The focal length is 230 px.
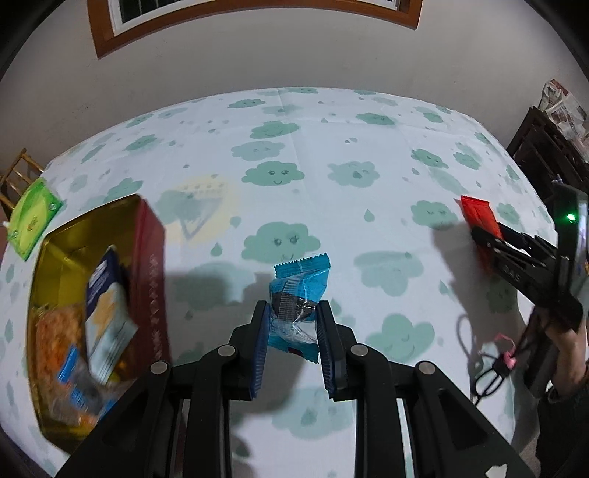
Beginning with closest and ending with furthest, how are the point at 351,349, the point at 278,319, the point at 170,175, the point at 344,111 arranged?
the point at 351,349, the point at 278,319, the point at 170,175, the point at 344,111

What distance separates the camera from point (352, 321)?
167 millimetres

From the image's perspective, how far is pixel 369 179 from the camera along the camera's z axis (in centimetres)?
24.4

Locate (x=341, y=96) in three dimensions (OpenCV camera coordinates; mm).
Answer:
(96, -305, 370)

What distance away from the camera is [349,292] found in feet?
0.589

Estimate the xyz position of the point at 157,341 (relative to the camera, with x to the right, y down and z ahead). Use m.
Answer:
(-0.101, 0.068, 0.137)

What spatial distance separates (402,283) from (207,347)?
0.172m

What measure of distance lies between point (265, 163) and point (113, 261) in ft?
0.647

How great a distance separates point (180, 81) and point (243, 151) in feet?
3.078

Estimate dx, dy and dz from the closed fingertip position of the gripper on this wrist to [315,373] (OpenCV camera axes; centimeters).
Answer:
(1.7, 5.6, 1.8)

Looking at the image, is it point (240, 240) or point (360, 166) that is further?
point (360, 166)

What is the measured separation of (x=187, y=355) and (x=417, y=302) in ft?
0.647

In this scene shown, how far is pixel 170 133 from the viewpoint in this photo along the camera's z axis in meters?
0.300

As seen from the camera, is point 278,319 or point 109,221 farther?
point 109,221

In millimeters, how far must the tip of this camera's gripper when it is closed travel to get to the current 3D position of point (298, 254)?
73

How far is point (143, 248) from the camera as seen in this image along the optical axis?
150mm

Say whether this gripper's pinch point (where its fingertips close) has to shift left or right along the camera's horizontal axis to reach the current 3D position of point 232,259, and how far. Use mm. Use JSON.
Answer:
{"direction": "left", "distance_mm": 52}

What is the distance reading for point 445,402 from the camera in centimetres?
4.9

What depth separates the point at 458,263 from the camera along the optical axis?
194 mm

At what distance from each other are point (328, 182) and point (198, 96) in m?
1.025

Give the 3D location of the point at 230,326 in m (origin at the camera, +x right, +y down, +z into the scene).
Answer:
(-0.049, 0.059, 0.164)

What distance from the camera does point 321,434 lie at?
0.124 m

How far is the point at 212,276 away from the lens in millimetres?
184

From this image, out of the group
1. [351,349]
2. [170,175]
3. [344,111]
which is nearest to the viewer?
[351,349]

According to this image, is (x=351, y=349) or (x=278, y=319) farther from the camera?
(x=278, y=319)

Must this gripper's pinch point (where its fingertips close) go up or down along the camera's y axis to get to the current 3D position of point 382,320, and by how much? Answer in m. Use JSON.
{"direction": "down", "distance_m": 0.023}

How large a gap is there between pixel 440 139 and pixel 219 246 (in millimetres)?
409
